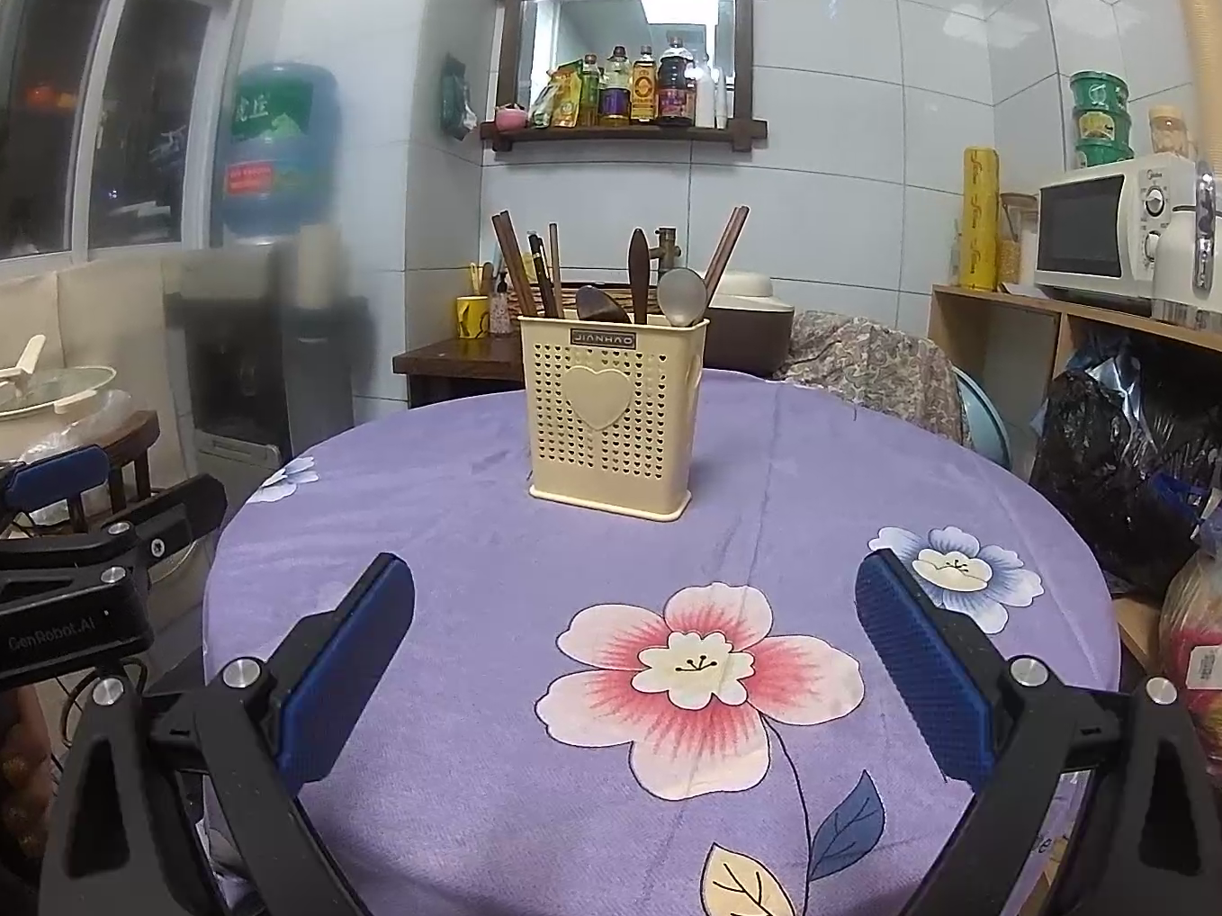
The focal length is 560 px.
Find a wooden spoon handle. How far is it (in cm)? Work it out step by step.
Location: (639, 272)
Edges: (638, 229), (638, 323)
Apparent span = 323 − 229 = 94 px
Actual span ≈ 6.8 cm
Distance = focal length × actual span / apparent span = 560 × 6.8 / 94 = 40.5 cm
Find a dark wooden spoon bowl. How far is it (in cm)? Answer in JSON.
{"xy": [600, 305], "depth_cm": 41.6}
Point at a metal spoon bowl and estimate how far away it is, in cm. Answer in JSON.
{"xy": [681, 296], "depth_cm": 38.2}
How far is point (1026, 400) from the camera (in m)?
1.12
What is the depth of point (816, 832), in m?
0.16
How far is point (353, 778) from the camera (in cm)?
17.2
